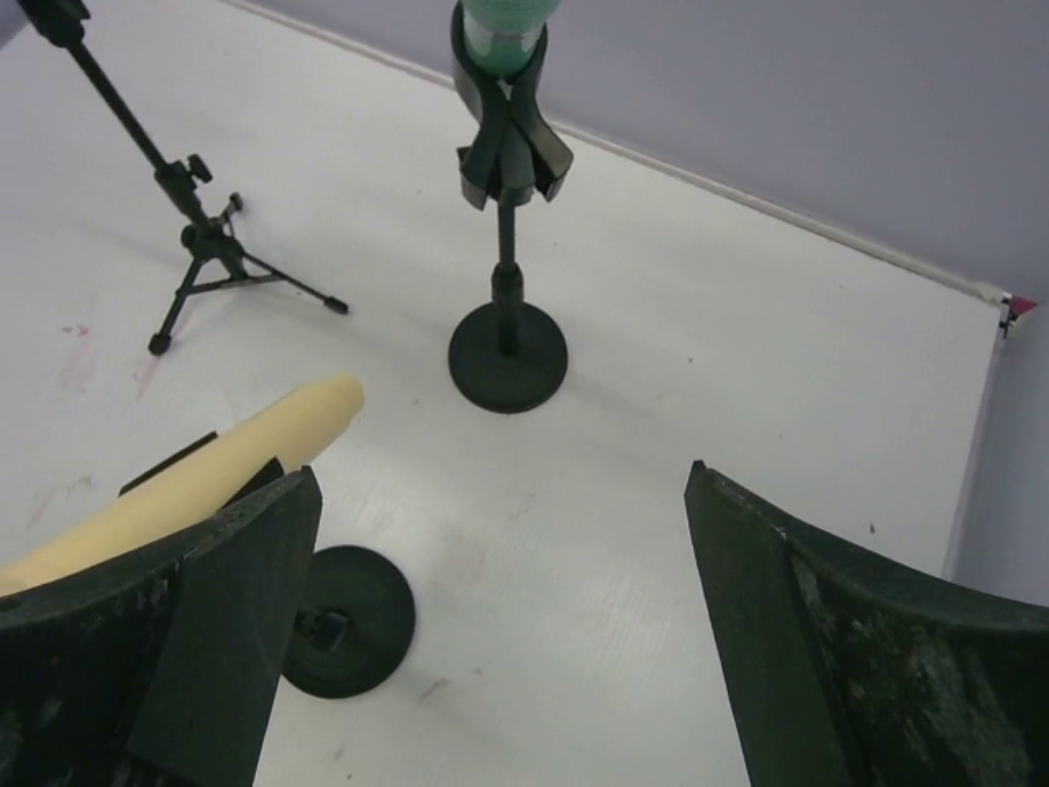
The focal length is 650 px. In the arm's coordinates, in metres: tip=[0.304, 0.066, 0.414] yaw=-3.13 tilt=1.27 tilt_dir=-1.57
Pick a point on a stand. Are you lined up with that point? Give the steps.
Stand: at (508, 351)
Going straight down, the gripper lands at: (502, 612)
Gap right in the picture ≈ 0.004 m
Gap up in the picture ≈ 0.222 m
Picture right, in the arm's axes = (cos(yaw), sin(yaw)) = (cos(-3.13), sin(-3.13)) = (-1.000, -0.012)
Picture up, in the arm's axes = (-sin(yaw), cos(yaw)) = (0.012, -1.000)
Move = gap right × picture right + gap up × picture up = 0.004 × (-1.000, -0.012) + 0.222 × (0.012, -1.000) = (-0.001, -0.222) m
Goal = tip + move = (0.304, 0.066) + (-0.001, -0.222) = (0.303, -0.156) m
Length of the move = √((-0.001)² + (-0.222)²) = 0.222 m
Lined up (within 0.02 m)? 0.222 ≥ 0.02, so no
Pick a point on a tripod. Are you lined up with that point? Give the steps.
Tripod: at (68, 31)
Going straight down, the gripper lands at: (502, 612)
Gap right in the picture ≈ -0.243 m
Gap up in the picture ≈ 0.284 m
Picture right, in the arm's axes = (cos(yaw), sin(yaw)) = (cos(-3.13), sin(-3.13)) = (-1.000, -0.012)
Picture up, in the arm's axes = (-sin(yaw), cos(yaw)) = (0.012, -1.000)
Move = gap right × picture right + gap up × picture up = -0.243 × (-1.000, -0.012) + 0.284 × (0.012, -1.000) = (0.246, -0.281) m
Goal = tip + move = (0.304, 0.066) + (0.246, -0.281) = (0.550, -0.215) m
Length of the move = √(0.246² + (-0.281)²) = 0.373 m
Lined up (within 0.02 m)? 0.373 ≥ 0.02, so no
